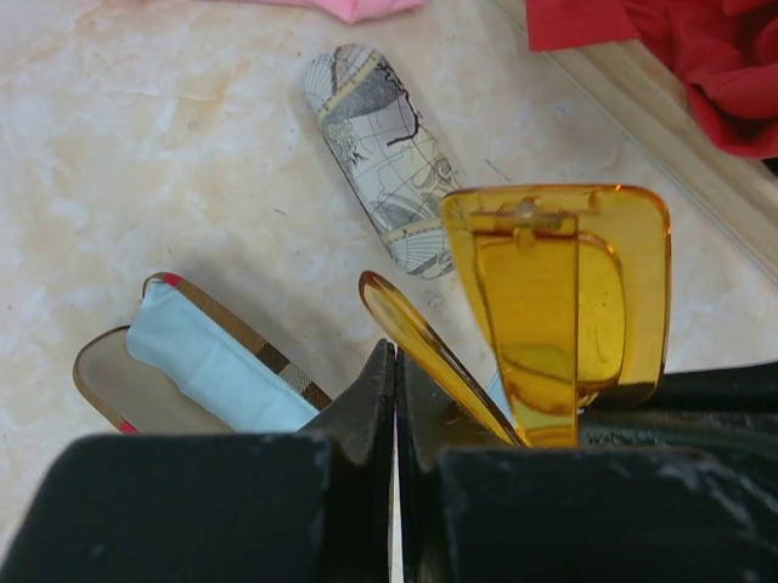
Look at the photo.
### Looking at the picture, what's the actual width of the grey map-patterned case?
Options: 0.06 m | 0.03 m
0.06 m

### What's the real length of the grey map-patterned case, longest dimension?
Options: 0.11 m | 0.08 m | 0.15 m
0.15 m

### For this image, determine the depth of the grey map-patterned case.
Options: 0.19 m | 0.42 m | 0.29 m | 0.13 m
0.29 m

